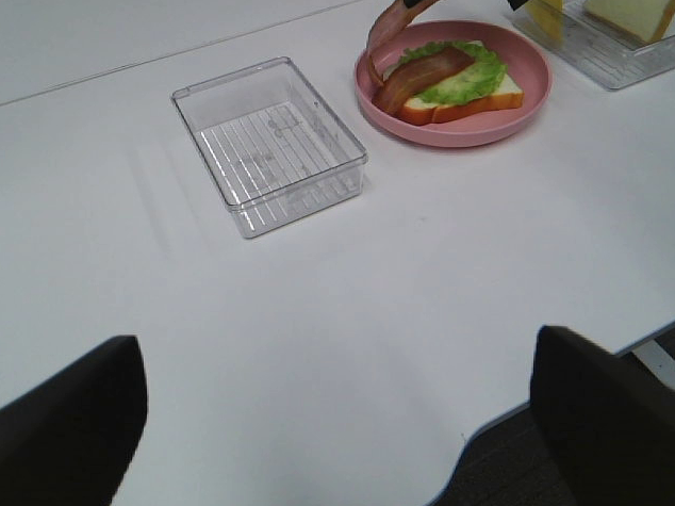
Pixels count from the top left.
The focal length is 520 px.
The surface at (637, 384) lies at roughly 9.2 centimetres from the camera.
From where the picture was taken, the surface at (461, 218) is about 47.2 centimetres away.
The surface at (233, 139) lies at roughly 55.8 centimetres from the camera.
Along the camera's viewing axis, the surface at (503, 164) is 51.3 centimetres out.
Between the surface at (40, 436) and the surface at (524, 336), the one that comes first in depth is the surface at (40, 436).
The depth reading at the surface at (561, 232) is 45.6 centimetres.
